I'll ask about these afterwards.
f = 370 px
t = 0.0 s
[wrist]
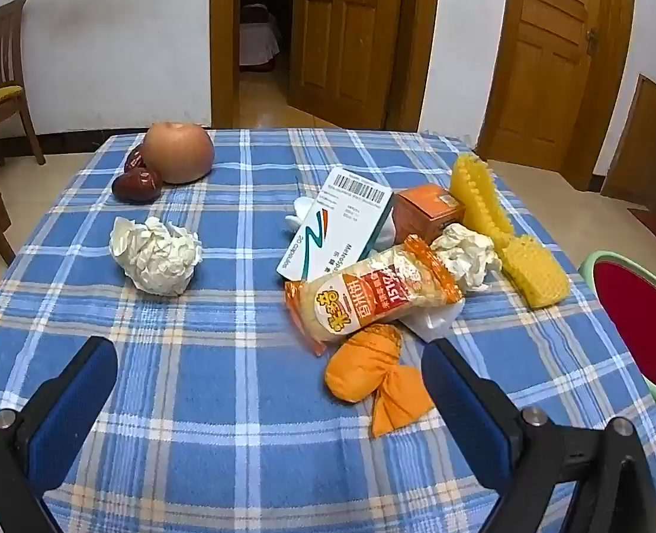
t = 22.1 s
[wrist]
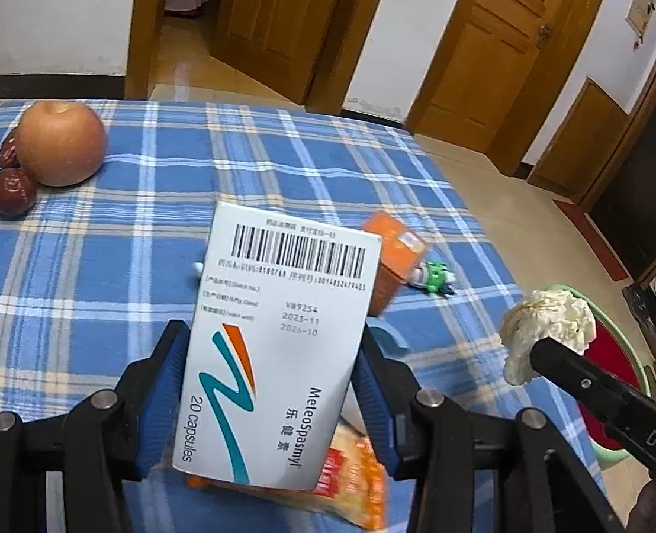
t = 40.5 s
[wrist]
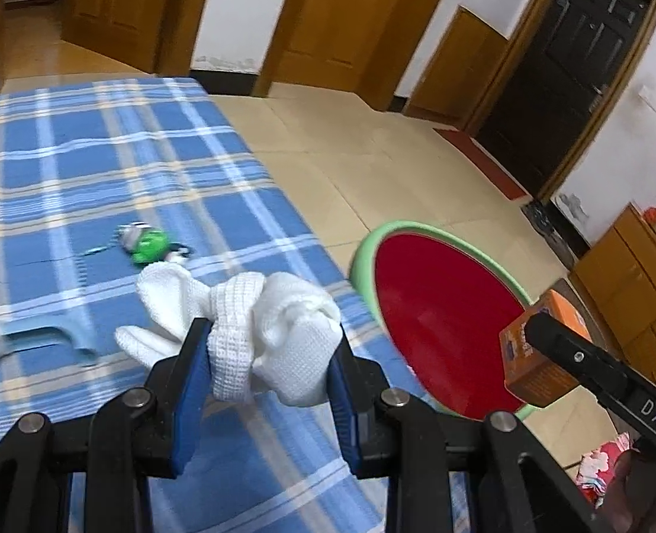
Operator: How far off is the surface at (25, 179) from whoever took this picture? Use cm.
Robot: about 19.9 centimeters
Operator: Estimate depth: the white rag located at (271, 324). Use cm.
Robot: about 10.6 centimeters
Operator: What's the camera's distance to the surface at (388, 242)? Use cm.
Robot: about 37.2 centimeters
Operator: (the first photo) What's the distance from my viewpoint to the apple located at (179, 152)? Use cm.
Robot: about 32.3 centimeters
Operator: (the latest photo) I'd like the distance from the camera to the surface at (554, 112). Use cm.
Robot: about 217.2 centimeters
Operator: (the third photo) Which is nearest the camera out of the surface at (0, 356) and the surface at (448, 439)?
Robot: the surface at (448, 439)
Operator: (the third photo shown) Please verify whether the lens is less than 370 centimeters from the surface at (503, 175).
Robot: yes
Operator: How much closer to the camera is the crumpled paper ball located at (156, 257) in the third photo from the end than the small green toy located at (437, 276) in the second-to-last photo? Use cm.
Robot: 6.6 centimeters
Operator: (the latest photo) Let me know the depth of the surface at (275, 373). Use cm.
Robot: about 10.3 centimeters
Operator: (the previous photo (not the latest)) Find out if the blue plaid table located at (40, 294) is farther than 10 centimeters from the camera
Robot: yes
